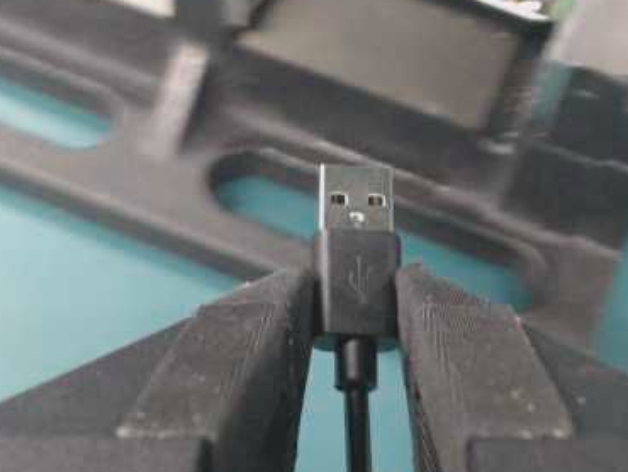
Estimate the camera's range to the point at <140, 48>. 23.3 centimeters.
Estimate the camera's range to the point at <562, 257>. 22.6 centimeters.
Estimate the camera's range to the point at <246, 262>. 21.6 centimeters.
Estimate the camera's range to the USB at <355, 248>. 16.7 centimeters.
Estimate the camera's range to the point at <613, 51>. 19.3 centimeters.
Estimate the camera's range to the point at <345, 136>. 22.8 centimeters.
